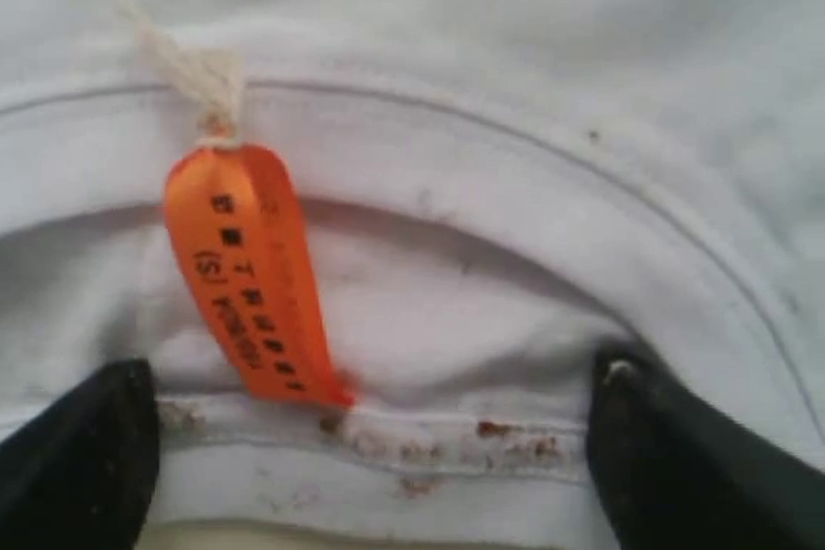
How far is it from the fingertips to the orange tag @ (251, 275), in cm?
3.7
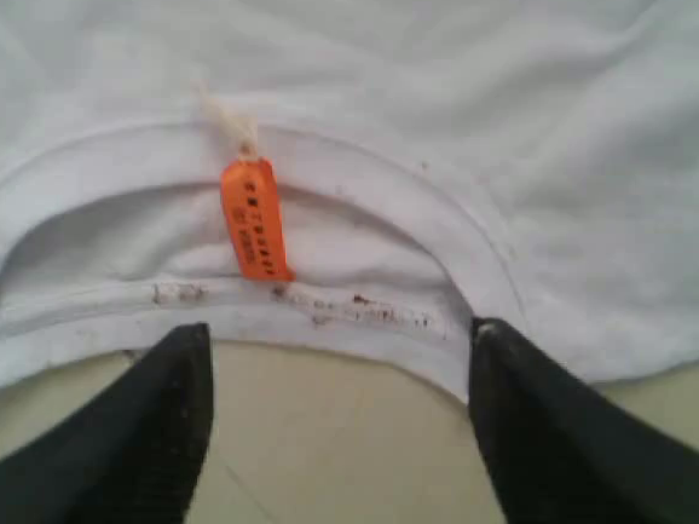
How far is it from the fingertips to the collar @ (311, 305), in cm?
8.5
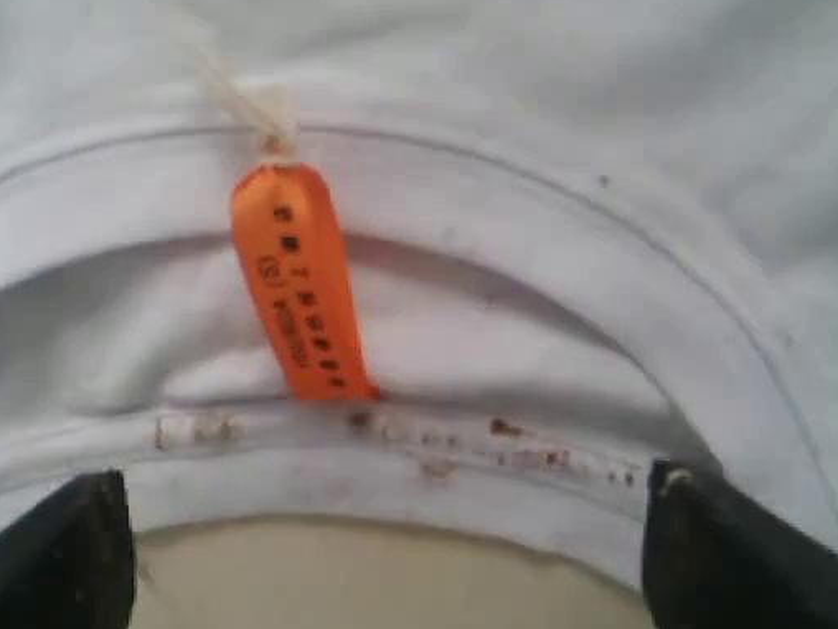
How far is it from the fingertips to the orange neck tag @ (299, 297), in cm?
4.1
